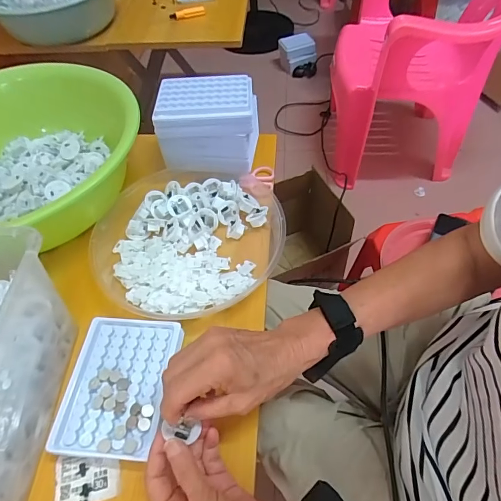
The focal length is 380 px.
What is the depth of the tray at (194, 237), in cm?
50.5
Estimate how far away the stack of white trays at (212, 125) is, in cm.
54.8
